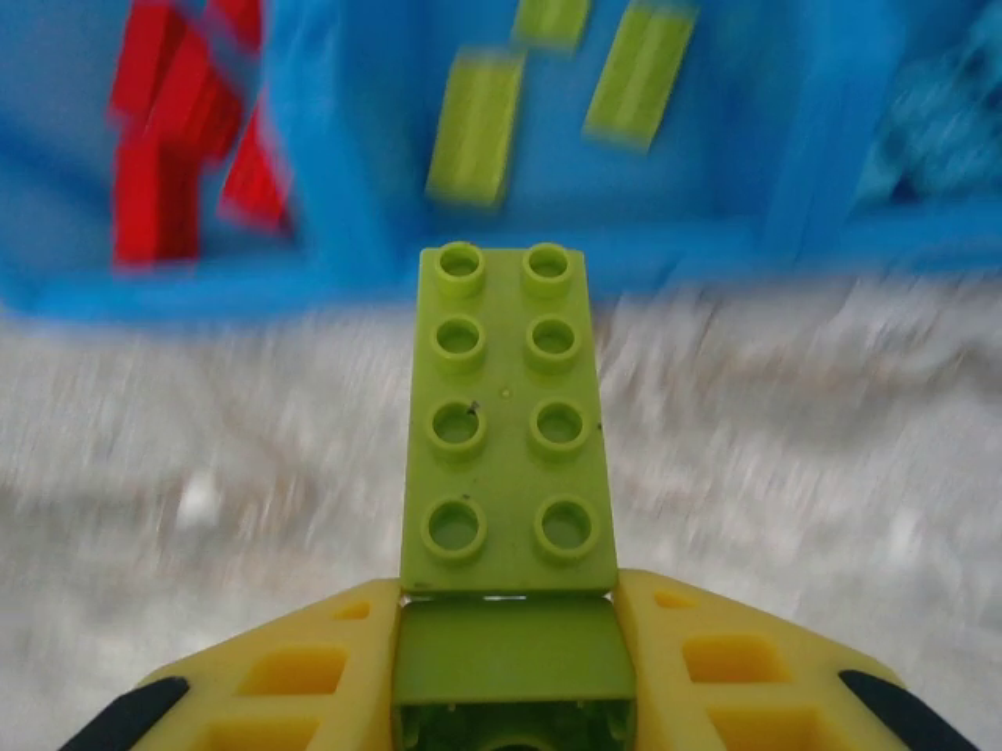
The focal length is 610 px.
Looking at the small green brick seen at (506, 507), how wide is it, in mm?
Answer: 29
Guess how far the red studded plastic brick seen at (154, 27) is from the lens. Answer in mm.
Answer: 282
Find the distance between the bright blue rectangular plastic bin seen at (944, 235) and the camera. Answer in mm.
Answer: 204
